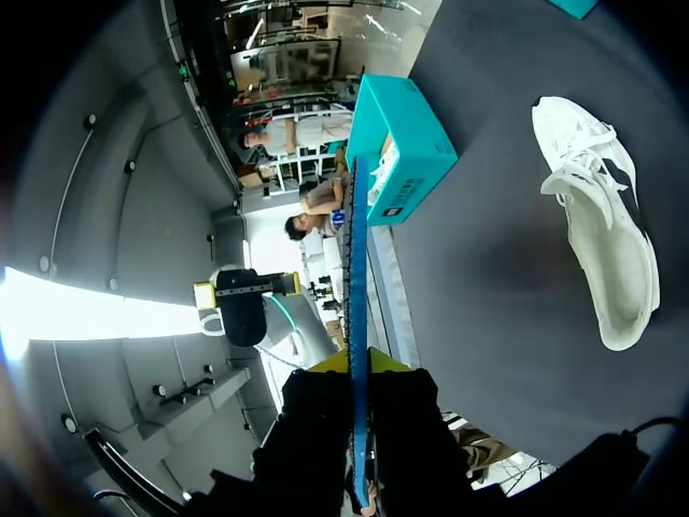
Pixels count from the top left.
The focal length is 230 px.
### How much extra depth does pixel x=220, y=198 have over pixel x=294, y=113, in meters? No need to be exact.
About 1.6 metres

### Is pixel x=280, y=221 at less than 3 metres from the camera? Reply YES or NO.
NO

### Report the depth value at pixel x=255, y=239. Use meters. No need to be exact.
About 4.6 metres

### Is it more than 0.1 metres from the camera to pixel x=534, y=205? Reply YES or NO.
YES

### Can you measure pixel x=220, y=198 to pixel x=294, y=113, in meters? No need to be exact.
About 2.8 metres

### What depth does the camera see pixel x=244, y=277 at, in meters? No need to be exact.
About 0.3 metres

